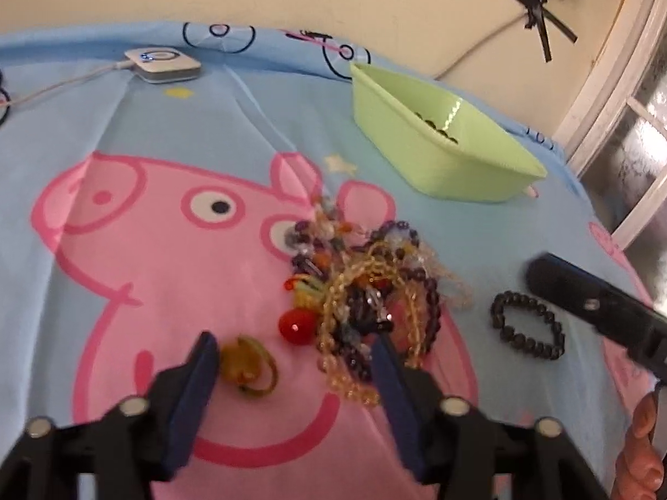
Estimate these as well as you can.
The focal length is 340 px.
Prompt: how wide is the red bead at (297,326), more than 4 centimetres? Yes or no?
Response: No.

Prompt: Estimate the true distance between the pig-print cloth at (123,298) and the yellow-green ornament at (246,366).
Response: 5.9 centimetres.

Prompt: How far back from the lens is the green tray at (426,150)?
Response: 21.6 centimetres.

